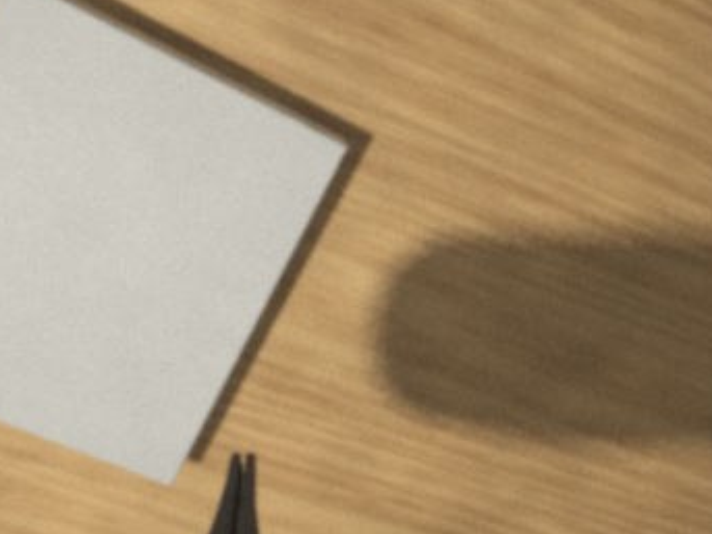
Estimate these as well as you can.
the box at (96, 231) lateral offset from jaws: left 6.1 centimeters
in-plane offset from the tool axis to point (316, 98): right 2.3 centimeters and up 8.7 centimeters
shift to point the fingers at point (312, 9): right 2.2 centimeters and up 12.0 centimeters
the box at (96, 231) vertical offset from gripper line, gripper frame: up 4.0 centimeters
